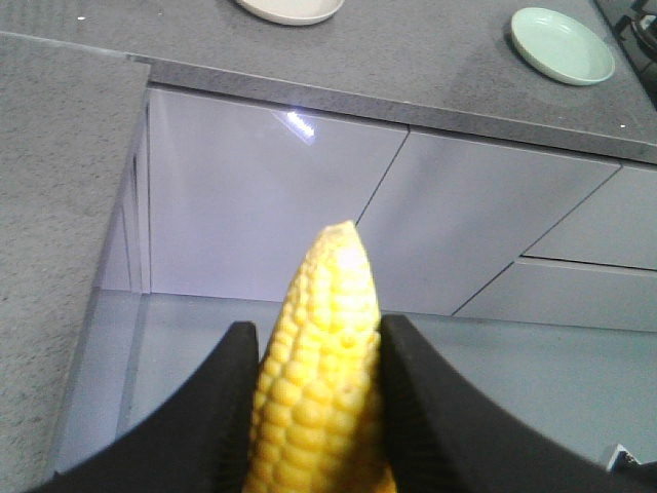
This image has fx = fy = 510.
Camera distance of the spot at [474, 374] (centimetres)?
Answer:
~149.0 cm.
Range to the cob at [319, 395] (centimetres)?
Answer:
~9.0 cm.
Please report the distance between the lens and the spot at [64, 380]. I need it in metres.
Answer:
~0.423 m.
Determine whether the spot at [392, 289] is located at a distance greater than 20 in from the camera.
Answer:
Yes.
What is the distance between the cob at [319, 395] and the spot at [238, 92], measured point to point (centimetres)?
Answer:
~67.3 cm.
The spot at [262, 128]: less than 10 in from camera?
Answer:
No.
